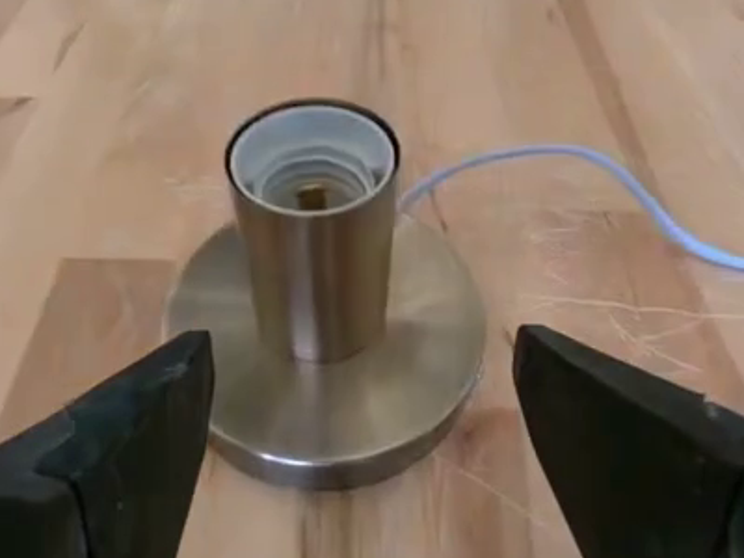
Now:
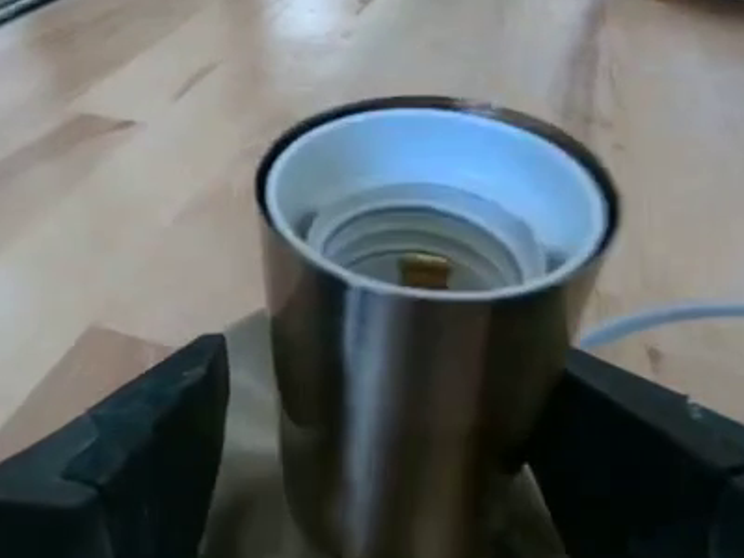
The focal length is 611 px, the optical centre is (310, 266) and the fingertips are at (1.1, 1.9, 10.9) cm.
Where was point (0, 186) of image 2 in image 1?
out of view
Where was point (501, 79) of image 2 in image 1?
[313, 2]
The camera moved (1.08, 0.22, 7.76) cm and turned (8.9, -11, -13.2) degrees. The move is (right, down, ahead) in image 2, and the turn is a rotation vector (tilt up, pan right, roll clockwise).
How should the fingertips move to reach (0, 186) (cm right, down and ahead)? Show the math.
Match in image 1: out of view, so can't triangulate
Estimated depth: about 21.1 cm
Right of the camera = (x - centre x) * depth / focal length = (0 - 310) * 21.1 / 611 = -10.7 cm
Down from the camera = (y - centre y) * depth / focal length = (186 - 266) * 21.1 / 611 = -2.8 cm
Offset = (right, down, depth) - fingertips = (-10.7, -2.8, 21.1) - (1.1, 1.9, 10.9) = (-11.8, -4.7, 10.2) cm
Would the fingertips close on that exact spot? no
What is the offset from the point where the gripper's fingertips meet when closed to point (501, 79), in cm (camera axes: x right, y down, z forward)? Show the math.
Match in image 1: (313, 2)
Lens distortion: small
Without the rotation = (313, 2) rotated by (-8.9, 11, 13.2) degrees = (477, 123)
Shift in y = 123 - 79 = 44 px
Pixels from centre = 123 - 266 = -143 px
Depth = (focal length * move down - pixels from centre * move ahead) / shift = (611 * 0.22 - (-143) * 7.76) / 44 = (134.42 - (-1109.68)) / 44 = 1244.1 / 44 = 28.3 cm
Right of the camera = (x - centre x) * depth / focal length = (501 - 310) * 28.3 / 611 = 8.8 cm
Down from the camera = (y - centre y) * depth / focal length = (79 - 266) * 28.3 / 611 = -8.7 cm
Offset = (right, down, depth) - fingertips = (8.8, -8.7, 28.3) - (1.1, 1.9, 10.9) = (7.7, -10.6, 17.4) cm
Would the fingertips close on that exact spot? no
